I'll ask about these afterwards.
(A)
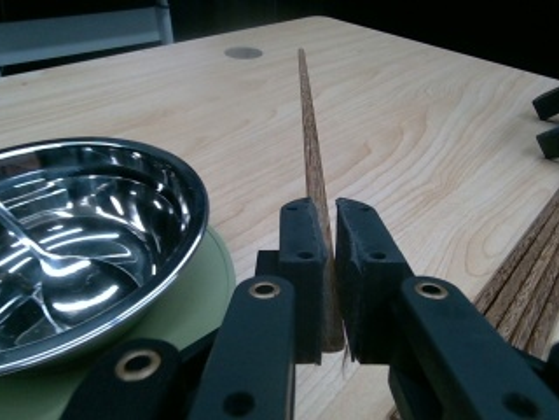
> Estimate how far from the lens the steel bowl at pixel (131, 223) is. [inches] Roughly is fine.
8 inches
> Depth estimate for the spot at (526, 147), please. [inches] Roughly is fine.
13 inches
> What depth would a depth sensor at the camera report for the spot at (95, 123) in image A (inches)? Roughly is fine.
13 inches
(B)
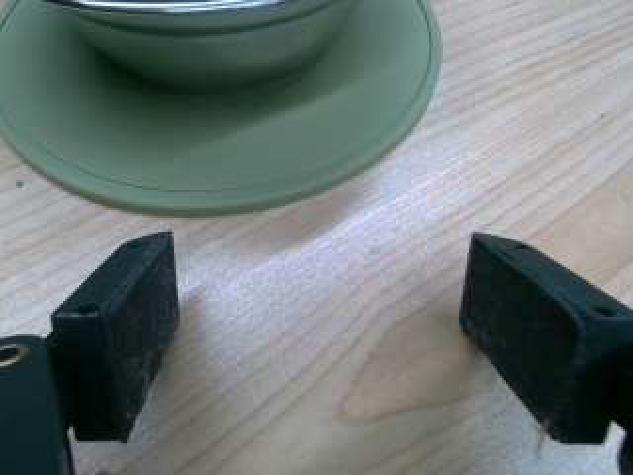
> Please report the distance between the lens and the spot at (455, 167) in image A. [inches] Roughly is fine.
12 inches
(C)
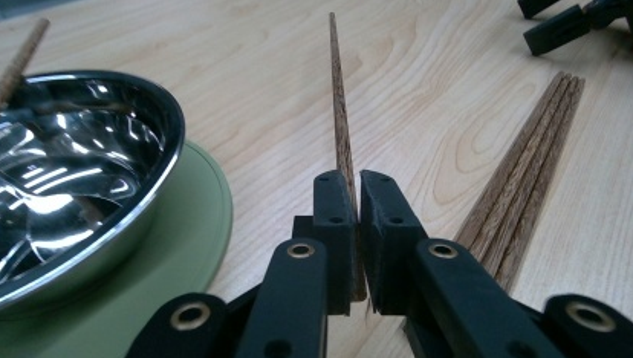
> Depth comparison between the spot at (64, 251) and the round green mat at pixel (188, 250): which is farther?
the round green mat at pixel (188, 250)
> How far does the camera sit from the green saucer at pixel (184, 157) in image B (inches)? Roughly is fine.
5 inches
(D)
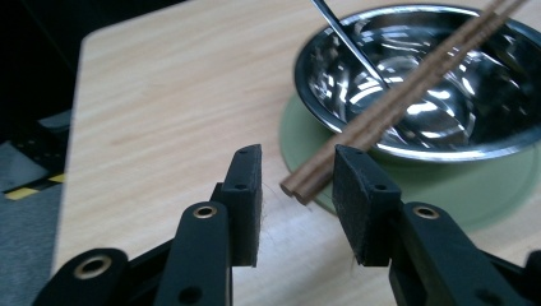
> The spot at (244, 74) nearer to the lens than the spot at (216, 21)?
yes
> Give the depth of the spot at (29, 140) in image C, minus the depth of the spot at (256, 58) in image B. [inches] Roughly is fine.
2 inches
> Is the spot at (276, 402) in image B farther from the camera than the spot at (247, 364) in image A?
yes
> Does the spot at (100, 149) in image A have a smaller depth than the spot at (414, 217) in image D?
no
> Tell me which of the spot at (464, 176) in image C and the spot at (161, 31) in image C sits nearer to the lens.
the spot at (464, 176) in image C
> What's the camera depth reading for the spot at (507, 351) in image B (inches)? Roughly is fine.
3 inches
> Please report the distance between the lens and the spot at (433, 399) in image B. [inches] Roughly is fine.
4 inches
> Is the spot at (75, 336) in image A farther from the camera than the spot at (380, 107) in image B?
no
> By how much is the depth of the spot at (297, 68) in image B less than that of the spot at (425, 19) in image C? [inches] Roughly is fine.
8 inches
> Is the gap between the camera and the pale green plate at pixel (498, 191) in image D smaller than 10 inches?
yes
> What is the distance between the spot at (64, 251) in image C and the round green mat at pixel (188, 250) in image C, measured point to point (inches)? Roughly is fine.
2 inches
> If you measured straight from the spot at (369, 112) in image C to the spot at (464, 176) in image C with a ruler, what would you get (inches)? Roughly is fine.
3 inches
